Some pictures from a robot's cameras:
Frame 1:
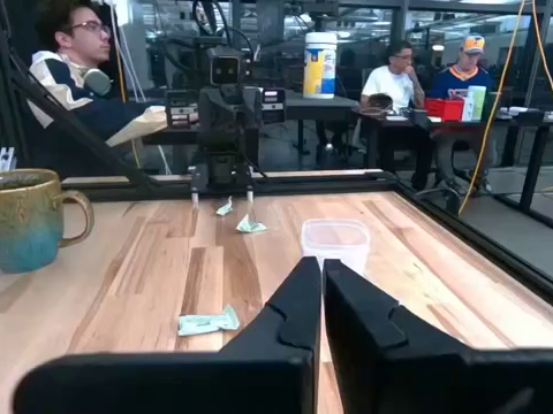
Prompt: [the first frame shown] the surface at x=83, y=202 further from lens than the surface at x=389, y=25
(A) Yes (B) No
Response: B

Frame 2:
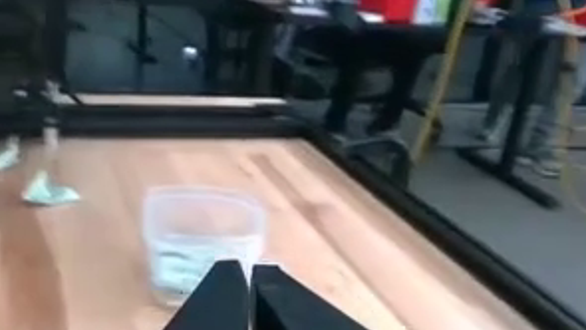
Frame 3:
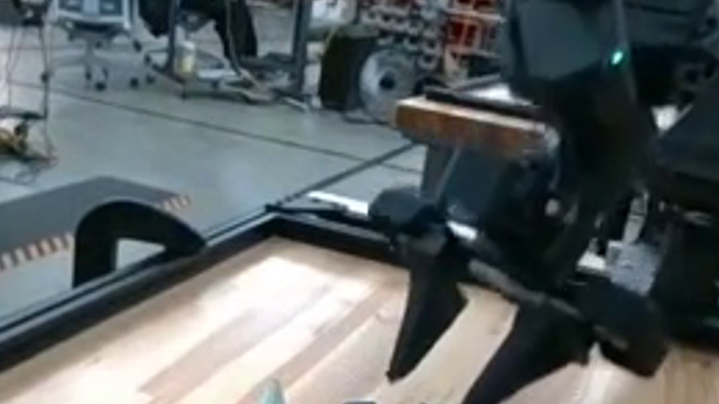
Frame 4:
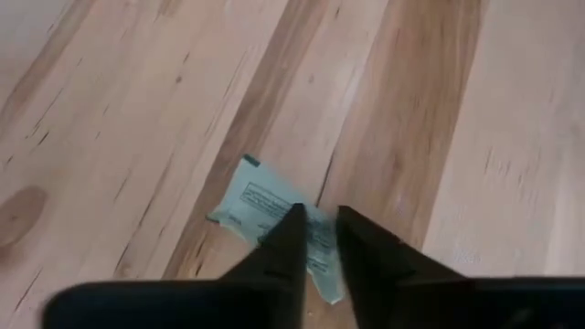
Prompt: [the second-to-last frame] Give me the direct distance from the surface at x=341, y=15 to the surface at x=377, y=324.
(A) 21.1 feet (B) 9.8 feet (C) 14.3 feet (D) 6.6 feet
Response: C

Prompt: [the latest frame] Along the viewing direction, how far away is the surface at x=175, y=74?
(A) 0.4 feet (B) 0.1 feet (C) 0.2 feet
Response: A

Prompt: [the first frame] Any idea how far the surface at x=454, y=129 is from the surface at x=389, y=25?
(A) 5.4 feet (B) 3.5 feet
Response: A

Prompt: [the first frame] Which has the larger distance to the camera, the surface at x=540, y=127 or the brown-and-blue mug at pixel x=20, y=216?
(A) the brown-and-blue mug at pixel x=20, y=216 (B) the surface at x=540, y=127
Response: B

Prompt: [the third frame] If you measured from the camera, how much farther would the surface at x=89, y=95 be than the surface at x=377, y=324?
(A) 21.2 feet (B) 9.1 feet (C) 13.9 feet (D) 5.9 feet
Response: C

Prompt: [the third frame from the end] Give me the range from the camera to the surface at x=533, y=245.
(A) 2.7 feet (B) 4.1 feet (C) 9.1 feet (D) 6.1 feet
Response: C

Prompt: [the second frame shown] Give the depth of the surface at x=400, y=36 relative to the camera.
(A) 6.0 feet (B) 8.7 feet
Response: B

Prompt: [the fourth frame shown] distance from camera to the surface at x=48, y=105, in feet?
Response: 0.4 feet

